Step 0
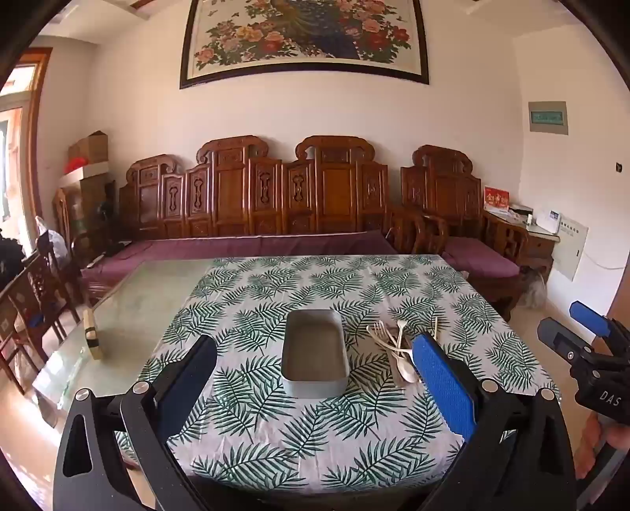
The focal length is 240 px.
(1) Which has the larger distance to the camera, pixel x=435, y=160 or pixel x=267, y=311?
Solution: pixel x=435, y=160
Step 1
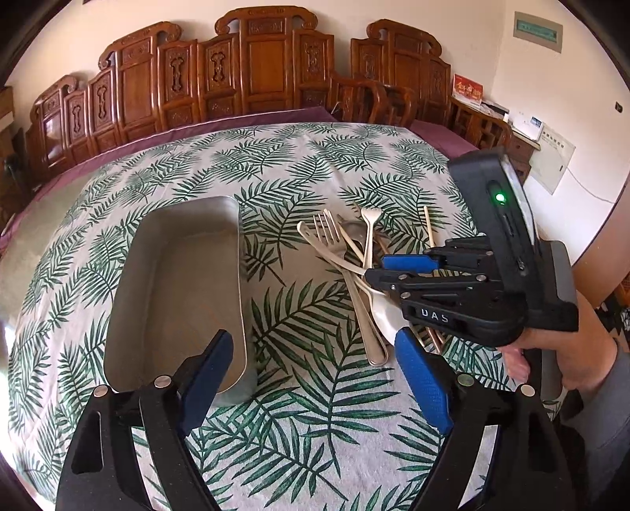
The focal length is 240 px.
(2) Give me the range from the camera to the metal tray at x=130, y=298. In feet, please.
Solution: 0.6
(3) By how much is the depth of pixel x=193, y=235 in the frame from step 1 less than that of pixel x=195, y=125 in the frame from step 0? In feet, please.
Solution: 3.6
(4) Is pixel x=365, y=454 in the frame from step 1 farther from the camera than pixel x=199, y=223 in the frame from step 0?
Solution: No
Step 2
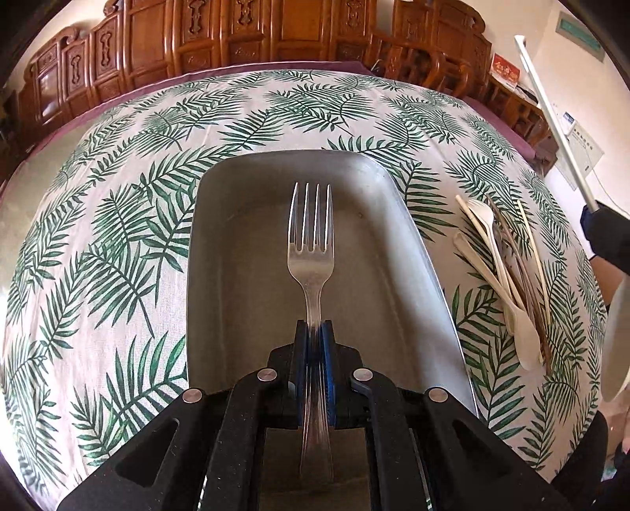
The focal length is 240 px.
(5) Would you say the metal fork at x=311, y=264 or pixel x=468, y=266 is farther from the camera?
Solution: pixel x=468, y=266
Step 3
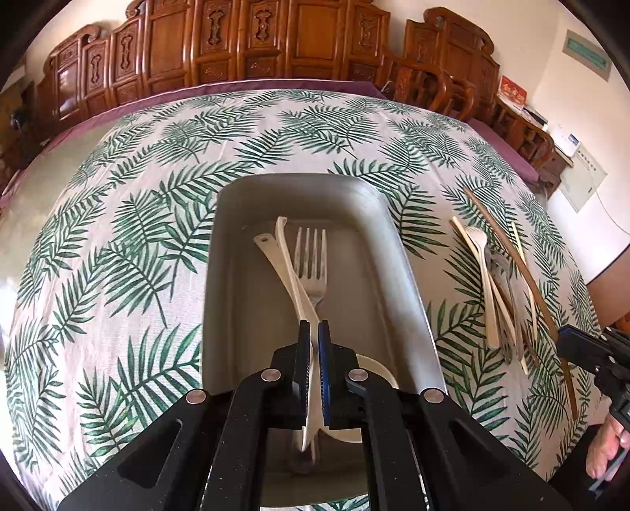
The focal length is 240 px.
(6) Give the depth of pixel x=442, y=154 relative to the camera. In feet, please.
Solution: 1.2
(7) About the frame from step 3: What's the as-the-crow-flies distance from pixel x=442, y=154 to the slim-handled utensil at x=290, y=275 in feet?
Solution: 1.3
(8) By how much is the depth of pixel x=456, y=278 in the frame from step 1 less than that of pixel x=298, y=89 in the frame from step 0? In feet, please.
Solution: 3.8
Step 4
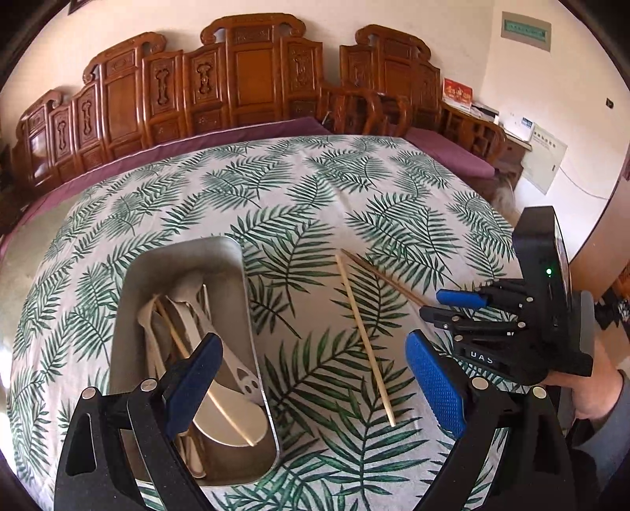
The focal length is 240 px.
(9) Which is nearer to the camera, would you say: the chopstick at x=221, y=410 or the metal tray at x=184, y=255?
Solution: chopstick
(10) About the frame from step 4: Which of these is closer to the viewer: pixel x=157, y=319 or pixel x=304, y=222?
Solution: pixel x=157, y=319
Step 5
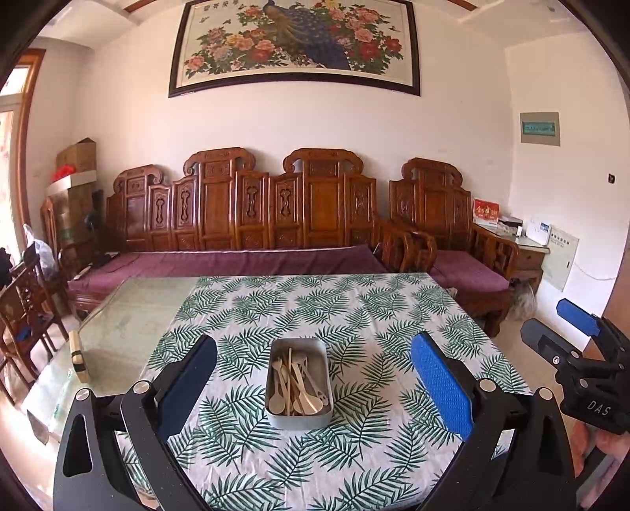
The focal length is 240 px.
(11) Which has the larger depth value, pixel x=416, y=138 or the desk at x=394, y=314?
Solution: pixel x=416, y=138
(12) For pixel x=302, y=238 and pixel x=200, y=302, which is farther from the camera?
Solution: pixel x=302, y=238
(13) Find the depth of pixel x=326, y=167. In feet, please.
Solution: 4.8
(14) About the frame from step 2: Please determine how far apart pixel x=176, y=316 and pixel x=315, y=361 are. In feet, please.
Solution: 0.3
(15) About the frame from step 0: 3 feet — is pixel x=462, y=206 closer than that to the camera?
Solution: No
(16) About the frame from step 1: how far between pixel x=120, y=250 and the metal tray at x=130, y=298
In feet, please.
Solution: 0.5
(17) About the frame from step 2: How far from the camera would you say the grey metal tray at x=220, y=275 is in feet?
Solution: 0.5
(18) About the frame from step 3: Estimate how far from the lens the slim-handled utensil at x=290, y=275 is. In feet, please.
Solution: 0.5
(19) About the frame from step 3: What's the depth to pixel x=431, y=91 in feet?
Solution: 1.9
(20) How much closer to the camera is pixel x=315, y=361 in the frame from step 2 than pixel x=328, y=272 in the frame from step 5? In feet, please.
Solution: 3.6
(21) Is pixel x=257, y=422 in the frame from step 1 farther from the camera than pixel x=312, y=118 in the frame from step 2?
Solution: No
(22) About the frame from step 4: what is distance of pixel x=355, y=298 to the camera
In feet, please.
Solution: 0.8
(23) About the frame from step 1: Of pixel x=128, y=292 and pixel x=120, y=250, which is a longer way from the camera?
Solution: pixel x=120, y=250
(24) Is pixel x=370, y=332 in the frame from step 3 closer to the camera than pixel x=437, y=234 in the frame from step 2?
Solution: Yes
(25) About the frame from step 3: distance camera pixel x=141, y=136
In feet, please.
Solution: 1.0
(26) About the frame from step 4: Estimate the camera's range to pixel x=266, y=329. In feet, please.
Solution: 0.7
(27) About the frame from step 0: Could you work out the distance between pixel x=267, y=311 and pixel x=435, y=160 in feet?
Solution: 5.1
